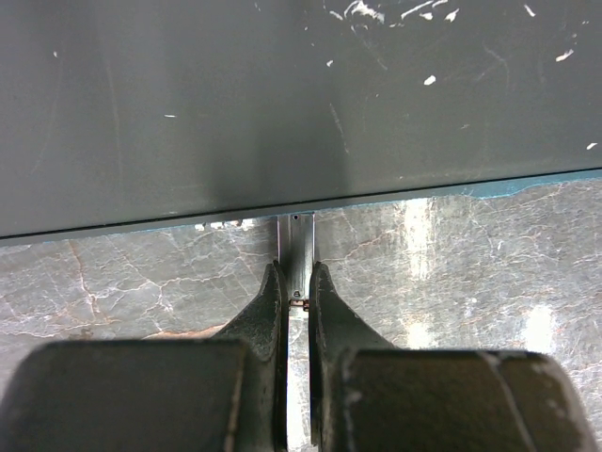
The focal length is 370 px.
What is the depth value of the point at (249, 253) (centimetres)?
15.5 centimetres

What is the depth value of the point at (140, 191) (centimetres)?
9.9 centimetres

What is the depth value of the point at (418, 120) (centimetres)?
9.1 centimetres

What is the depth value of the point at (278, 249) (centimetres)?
15.0 centimetres

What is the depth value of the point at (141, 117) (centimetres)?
9.1 centimetres

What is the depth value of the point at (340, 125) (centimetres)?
9.2 centimetres

